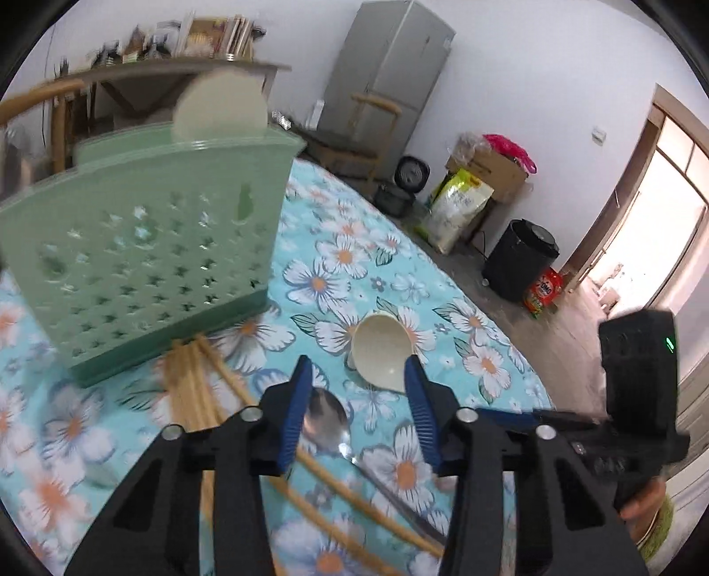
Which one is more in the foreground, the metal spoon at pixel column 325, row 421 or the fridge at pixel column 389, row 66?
The metal spoon
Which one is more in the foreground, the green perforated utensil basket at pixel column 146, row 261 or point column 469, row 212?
The green perforated utensil basket at pixel column 146, row 261
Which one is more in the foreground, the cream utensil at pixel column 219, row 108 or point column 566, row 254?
The cream utensil at pixel column 219, row 108
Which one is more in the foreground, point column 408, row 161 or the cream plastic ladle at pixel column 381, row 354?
The cream plastic ladle at pixel column 381, row 354
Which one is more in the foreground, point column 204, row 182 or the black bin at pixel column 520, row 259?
Point column 204, row 182
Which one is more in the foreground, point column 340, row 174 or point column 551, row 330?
Point column 551, row 330
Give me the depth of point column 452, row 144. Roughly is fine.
About 1.6 m
